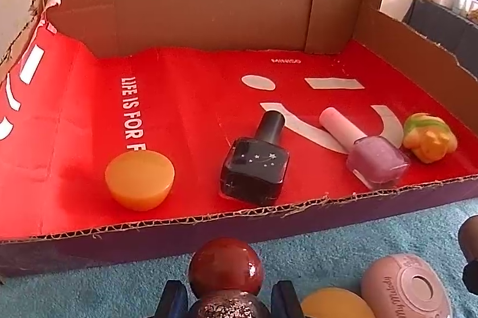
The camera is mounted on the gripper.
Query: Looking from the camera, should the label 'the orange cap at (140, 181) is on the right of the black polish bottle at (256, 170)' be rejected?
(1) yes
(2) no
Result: 1
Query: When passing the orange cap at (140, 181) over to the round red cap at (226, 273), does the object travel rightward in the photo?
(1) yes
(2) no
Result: 1
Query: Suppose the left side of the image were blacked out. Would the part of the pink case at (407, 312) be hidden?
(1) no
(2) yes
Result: 1
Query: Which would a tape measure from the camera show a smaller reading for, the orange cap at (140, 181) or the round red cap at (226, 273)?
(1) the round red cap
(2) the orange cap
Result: 1
